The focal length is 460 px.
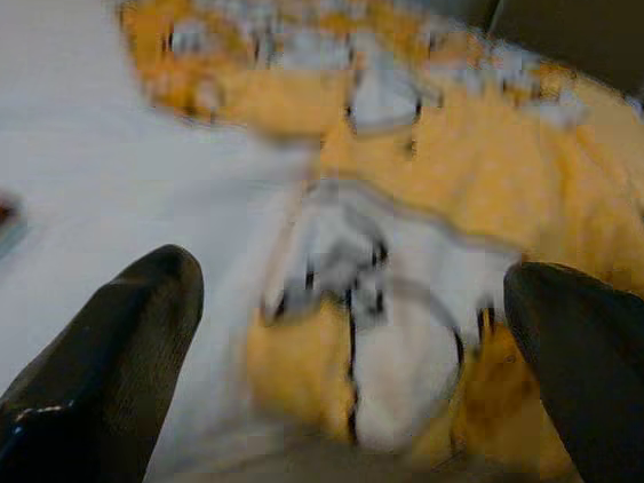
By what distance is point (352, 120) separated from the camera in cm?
44.6

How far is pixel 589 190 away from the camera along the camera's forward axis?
0.45 m

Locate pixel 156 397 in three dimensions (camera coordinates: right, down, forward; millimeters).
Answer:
(-27, 26, 78)

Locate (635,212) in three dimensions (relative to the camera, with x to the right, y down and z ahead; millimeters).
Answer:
(300, -28, 444)

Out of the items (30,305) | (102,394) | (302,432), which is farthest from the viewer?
(302,432)

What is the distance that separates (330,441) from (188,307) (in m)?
0.29

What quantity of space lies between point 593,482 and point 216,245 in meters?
0.29

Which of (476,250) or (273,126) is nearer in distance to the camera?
(476,250)

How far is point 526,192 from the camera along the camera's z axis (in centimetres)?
41.3

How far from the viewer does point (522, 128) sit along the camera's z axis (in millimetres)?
467

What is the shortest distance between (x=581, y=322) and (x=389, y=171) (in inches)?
13.55

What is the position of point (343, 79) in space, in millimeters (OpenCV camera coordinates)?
(26, -190, 541)

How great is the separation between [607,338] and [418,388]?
0.27 metres

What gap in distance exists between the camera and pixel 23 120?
42.8 centimetres

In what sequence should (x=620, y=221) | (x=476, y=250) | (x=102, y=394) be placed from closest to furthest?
(x=102, y=394), (x=476, y=250), (x=620, y=221)

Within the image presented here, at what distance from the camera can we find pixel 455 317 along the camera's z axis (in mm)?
347

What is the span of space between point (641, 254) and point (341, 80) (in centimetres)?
35.6

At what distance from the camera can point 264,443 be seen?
31.4cm

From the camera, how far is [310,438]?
1.093 ft

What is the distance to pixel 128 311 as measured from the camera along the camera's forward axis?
71 millimetres

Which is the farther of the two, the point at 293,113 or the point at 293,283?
the point at 293,113

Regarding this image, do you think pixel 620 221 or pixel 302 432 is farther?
pixel 620 221
